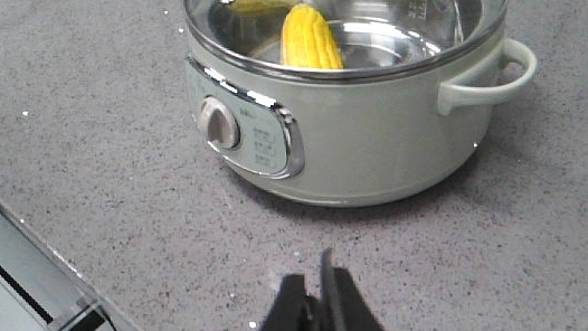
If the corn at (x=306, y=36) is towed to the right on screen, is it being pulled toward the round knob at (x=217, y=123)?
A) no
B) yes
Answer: A
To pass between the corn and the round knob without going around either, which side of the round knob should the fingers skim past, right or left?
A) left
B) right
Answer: B
